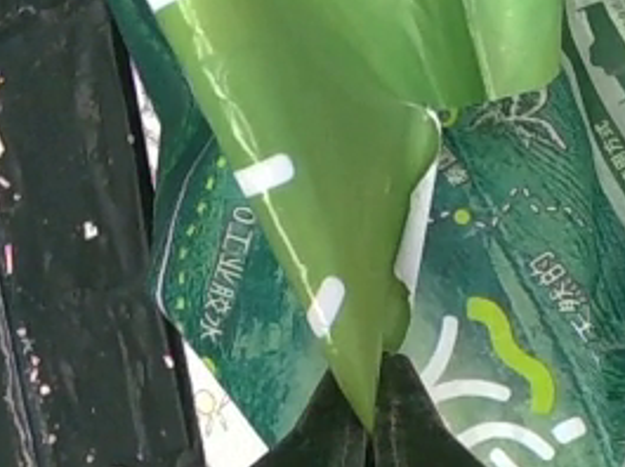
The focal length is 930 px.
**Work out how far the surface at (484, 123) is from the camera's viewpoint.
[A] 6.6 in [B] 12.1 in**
A

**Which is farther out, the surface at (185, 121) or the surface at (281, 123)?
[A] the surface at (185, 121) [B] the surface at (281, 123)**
A

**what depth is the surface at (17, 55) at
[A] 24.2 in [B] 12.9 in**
B

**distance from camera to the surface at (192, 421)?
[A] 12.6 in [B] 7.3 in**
A

